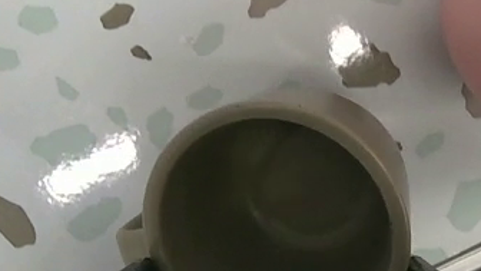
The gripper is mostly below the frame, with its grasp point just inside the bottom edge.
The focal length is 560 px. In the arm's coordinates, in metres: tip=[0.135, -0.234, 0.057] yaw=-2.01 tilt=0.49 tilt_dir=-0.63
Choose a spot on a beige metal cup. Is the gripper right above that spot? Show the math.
Beige metal cup: at (275, 230)
Going straight down, the gripper lands at: (271, 201)
Gap right in the image ≈ 0.000 m
Gap up in the image ≈ -0.010 m
Image right, in the arm's axes = (cos(yaw), sin(yaw)) = (cos(-2.01), sin(-2.01)) = (-0.425, -0.905)
Image up, in the arm's axes = (-sin(yaw), cos(yaw)) = (0.905, -0.425)
Move = gap right × image right + gap up × image up = 0.000 × (-0.425, -0.905) + (-0.010) × (0.905, -0.425) = (-0.009, 0.004) m
Goal = tip + move = (0.135, -0.234) + (-0.009, 0.004) = (0.126, -0.230) m
Length of the move = √((-0.009)² + 0.004²) = 0.010 m
Lined up (within 0.02 m)? 0.010 < 0.02, so yes
